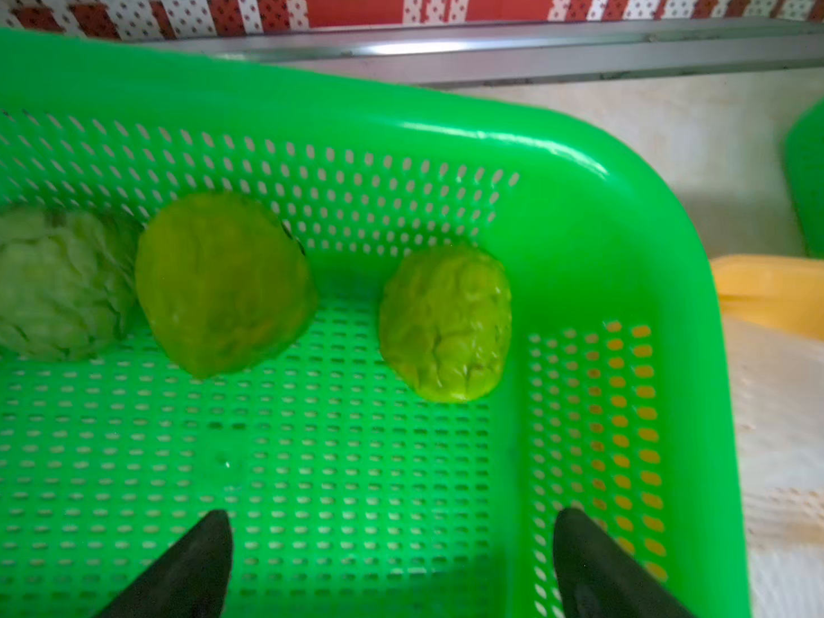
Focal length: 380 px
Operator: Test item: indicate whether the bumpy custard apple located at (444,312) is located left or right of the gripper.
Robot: Right.
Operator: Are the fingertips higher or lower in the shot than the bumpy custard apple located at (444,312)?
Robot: Lower.
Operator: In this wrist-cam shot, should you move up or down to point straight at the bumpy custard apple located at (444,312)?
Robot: Up.
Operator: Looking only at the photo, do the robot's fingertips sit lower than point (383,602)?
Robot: No.
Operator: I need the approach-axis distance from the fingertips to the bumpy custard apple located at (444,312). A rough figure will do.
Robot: 3 inches.
